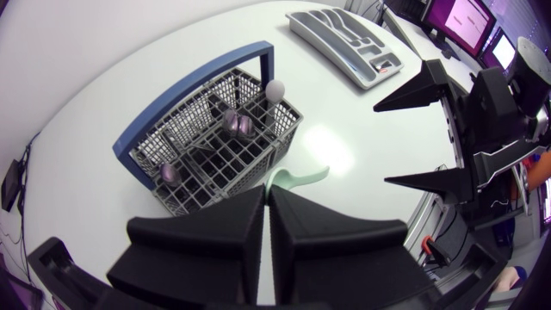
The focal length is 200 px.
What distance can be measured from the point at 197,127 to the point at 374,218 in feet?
1.177

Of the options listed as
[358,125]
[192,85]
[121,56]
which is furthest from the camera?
[121,56]

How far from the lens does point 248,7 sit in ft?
2.171

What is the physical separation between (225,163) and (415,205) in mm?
422

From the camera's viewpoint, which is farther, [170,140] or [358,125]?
[358,125]

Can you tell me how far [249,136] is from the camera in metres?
0.246

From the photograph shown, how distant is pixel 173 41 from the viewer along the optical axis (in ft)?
1.738

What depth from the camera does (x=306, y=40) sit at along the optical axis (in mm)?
551

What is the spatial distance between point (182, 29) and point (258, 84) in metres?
0.506

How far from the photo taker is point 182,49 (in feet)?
1.673

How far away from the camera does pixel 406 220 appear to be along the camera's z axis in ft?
1.050

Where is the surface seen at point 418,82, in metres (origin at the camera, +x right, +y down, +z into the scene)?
(0.151, -0.058, 0.145)

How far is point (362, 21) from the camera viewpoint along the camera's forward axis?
703 millimetres

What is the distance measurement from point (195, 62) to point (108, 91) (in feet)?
0.948

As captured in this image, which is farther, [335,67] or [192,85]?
[335,67]

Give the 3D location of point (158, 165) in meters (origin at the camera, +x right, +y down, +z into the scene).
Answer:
(-0.141, 0.033, 0.225)

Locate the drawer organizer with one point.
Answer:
(344,39)

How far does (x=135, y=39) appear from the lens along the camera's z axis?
0.486 metres
